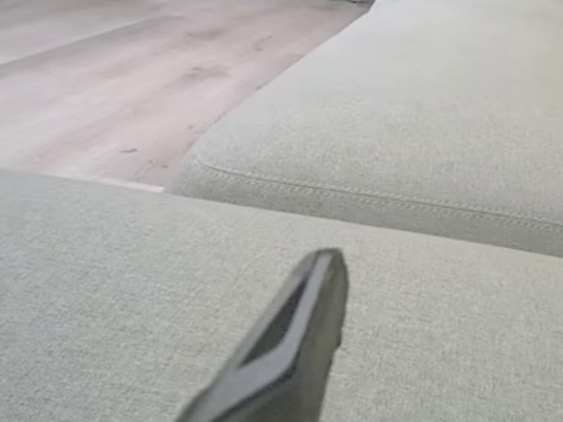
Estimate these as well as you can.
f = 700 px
### what is distance of the surface at (121, 253) to the camera
[meters] Use a full sentence.
The surface at (121, 253) appears at a camera distance of 0.413 m.

### Taking 5 m as the threshold, is the surface at (110, 79) beyond it from the camera? (Y/N)
N

### Compute the depth of the surface at (466, 307) in camera coordinates. [meters] Use a full sentence.
The camera is separated from the surface at (466, 307) by 0.372 m.

### Is the surface at (170, 302) more than 0.69 m from where the picture was taken? (Y/N)
N

### Estimate how far from the lens the surface at (322, 64) is. [meters] Use a full sentence.
In this image, the depth of the surface at (322, 64) is roughly 0.948 m.

### Which has the larger depth value, the surface at (3, 94) or the surface at (183, 183)? Use a full sentence.
Of the surface at (3, 94) and the surface at (183, 183), the one sitting further away is the surface at (3, 94).

